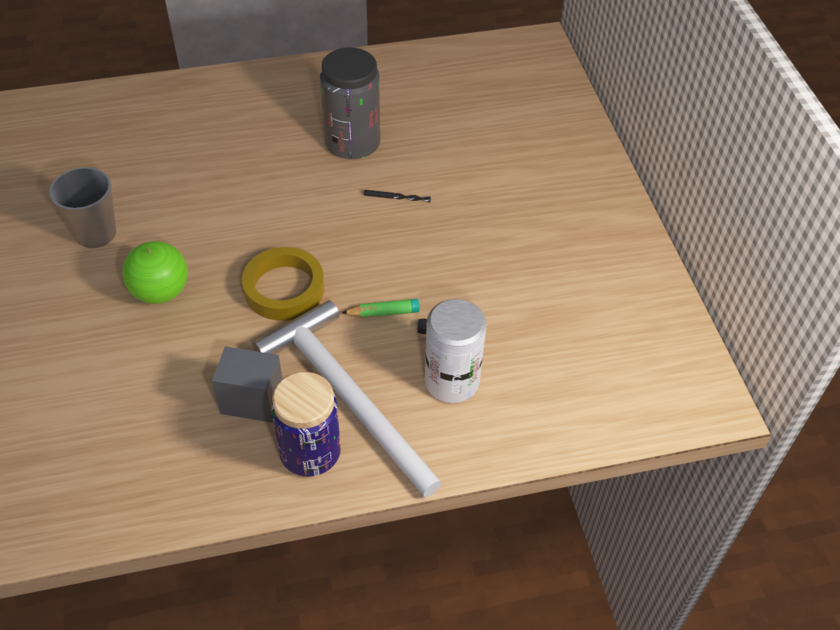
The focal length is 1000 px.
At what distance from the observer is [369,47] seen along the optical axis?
5.246 ft

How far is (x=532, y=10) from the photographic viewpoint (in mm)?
3119

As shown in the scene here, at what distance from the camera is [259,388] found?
3.645 ft

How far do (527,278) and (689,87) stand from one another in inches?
12.25

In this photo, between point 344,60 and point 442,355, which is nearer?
point 442,355

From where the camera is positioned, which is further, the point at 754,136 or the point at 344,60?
the point at 344,60

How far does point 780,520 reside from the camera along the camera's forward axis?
2.056 metres

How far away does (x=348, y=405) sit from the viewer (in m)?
1.163

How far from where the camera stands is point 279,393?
3.447 feet

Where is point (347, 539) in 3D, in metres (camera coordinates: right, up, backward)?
(-0.146, -0.451, -2.012)

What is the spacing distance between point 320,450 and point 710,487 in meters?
0.595

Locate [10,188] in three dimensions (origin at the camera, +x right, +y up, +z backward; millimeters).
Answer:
(-568, 175, -1390)

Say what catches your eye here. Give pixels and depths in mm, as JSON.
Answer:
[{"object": "jar", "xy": [351, 103], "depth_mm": 1350}, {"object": "block", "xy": [246, 383], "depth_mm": 1115}]

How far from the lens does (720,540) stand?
137.3cm

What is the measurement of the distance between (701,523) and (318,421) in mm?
665

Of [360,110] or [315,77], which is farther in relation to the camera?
[315,77]

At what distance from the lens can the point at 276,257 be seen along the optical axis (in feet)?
4.248

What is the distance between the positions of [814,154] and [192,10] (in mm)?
2043
